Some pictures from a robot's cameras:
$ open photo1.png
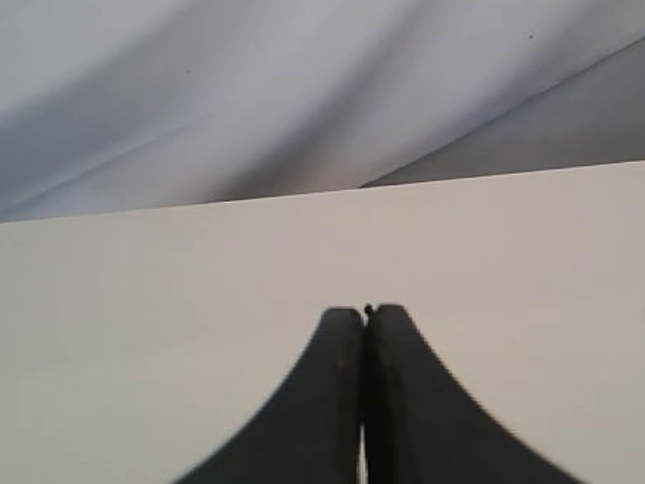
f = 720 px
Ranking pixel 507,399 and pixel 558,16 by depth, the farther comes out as pixel 558,16.
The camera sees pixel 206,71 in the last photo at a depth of 84.3 cm.
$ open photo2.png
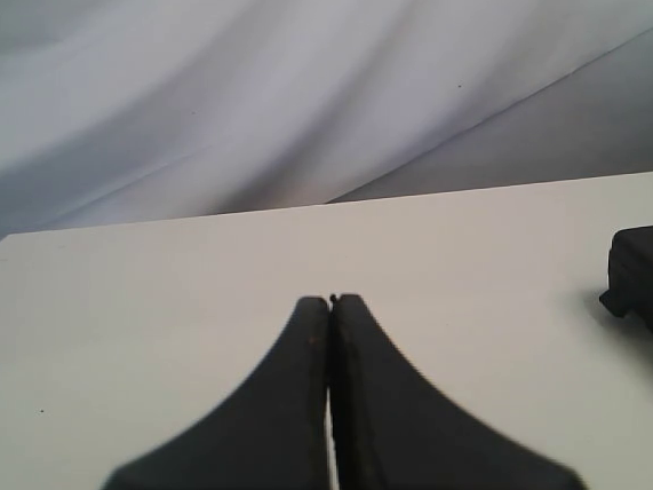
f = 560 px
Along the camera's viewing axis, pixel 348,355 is 9.2 cm out.
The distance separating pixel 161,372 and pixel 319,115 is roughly 51.4 cm.
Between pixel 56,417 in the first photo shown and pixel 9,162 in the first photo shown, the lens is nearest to pixel 56,417 in the first photo shown.
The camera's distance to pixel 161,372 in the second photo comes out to 47.0 cm.
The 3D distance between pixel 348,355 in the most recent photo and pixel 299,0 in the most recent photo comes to 77.9 cm.
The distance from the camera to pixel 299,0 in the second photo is 78.0 cm.
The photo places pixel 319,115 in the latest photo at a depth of 86.4 cm.
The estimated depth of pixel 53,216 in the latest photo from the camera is 88.0 cm.
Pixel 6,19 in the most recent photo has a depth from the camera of 73.3 cm.
